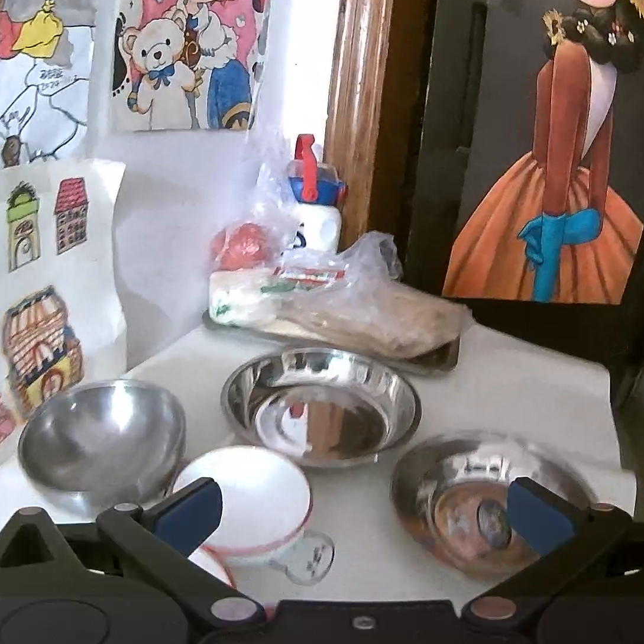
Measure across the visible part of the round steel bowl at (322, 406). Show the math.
Actual span: about 16.0 cm
Edge pixels: (222, 407), (420, 407)
Span in pixels = 420 - 222 = 198 px
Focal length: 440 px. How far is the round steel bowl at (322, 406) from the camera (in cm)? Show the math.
Distance from the camera = focal length * actual span / span in pixels = 440 * 16.0 / 198 = 35.6 cm
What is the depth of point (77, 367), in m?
0.338
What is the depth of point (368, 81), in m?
0.511
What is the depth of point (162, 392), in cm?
30.4
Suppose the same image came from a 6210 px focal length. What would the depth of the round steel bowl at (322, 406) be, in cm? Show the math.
Distance from the camera = focal length * actual span / span in pixels = 6210 * 16.0 / 198 = 501.8 cm
